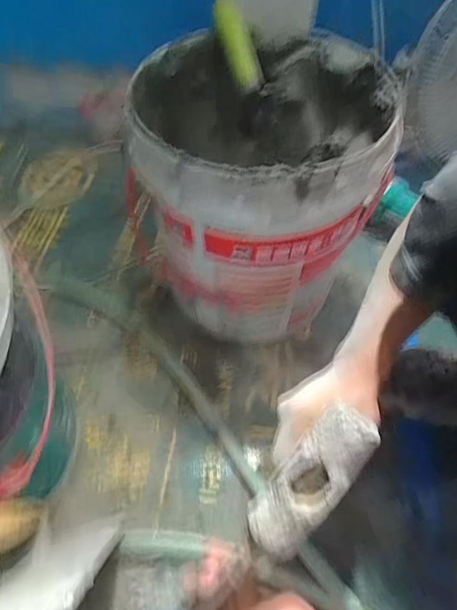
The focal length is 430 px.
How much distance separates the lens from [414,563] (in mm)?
519

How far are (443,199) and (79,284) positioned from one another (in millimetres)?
595

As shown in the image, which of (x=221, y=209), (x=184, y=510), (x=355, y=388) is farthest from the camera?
(x=184, y=510)

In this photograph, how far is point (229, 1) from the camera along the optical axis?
622mm

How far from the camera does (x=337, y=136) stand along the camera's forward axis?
572mm

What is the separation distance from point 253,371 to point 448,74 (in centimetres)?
60.4

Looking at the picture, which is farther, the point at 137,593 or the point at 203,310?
the point at 203,310

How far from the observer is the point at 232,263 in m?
0.52

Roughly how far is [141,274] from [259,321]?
27.6cm

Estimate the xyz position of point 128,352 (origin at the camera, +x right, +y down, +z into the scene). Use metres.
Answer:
(-0.157, 0.075, 0.669)

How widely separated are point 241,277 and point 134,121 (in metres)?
0.21

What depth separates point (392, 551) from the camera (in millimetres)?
525

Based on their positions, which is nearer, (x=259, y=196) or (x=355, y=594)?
(x=259, y=196)

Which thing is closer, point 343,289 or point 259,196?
point 259,196

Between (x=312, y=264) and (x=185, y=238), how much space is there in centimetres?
16.2

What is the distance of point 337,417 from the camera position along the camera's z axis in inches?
10.57

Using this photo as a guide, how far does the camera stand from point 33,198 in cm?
92.3

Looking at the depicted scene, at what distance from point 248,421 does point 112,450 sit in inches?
7.58

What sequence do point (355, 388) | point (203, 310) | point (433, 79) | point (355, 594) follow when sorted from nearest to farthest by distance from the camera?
point (355, 388) → point (355, 594) → point (203, 310) → point (433, 79)

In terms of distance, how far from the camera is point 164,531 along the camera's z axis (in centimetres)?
51.4

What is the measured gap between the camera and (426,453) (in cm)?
58.0

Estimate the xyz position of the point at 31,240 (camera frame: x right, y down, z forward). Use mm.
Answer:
(-386, -126, 833)

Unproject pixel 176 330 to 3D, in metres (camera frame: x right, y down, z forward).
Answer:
(-0.088, 0.043, 0.721)
